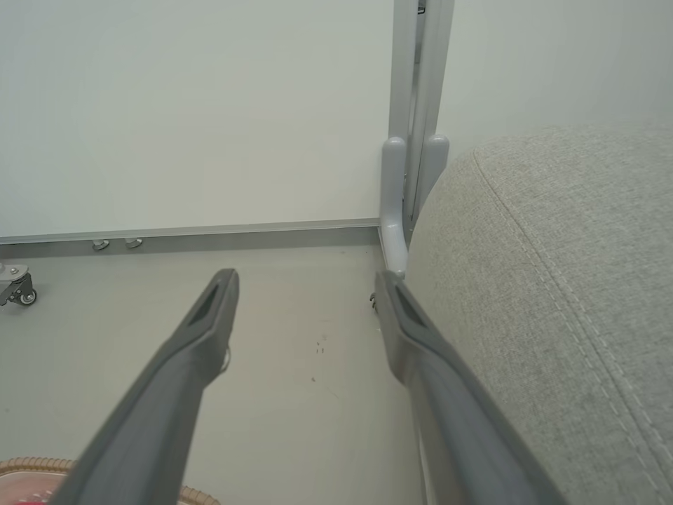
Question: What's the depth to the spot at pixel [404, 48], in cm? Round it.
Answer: 51 cm.

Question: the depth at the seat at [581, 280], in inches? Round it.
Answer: 7 in.

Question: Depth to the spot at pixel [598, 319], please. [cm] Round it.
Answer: 17 cm.

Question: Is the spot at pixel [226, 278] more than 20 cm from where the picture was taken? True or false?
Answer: False.

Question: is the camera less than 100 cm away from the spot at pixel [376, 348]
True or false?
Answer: True.

